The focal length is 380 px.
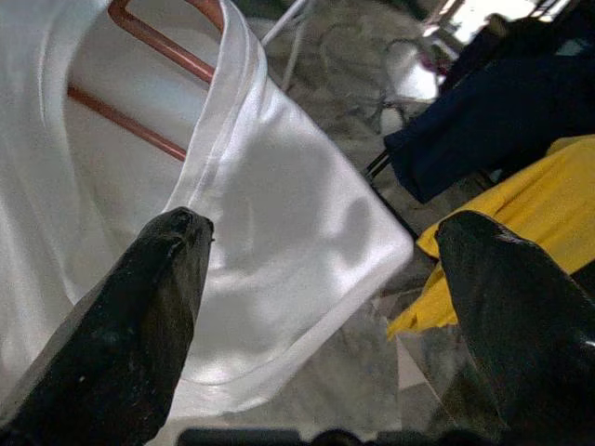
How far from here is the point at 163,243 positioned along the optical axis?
0.075 metres

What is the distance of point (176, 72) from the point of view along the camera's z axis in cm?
21.5

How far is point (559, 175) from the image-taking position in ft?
1.889

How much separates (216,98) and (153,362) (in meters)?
0.151

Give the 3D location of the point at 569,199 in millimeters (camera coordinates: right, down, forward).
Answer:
(431, -34, 603)

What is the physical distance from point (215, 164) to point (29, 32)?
0.322 ft

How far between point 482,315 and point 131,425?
70 millimetres

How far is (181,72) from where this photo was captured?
0.216m

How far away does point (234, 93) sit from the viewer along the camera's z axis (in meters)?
0.189

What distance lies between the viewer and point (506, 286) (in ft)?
0.236

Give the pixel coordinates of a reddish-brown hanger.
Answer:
[165, 45]

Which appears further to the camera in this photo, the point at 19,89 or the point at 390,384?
the point at 390,384

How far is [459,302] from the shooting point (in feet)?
0.303

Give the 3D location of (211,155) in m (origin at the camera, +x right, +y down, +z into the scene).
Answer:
(-0.047, -0.034, 0.202)

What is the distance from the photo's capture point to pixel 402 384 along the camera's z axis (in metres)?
0.973

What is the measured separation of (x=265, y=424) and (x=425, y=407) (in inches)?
17.01

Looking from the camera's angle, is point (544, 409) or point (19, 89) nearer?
point (544, 409)

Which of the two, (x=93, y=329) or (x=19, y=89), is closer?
(x=93, y=329)
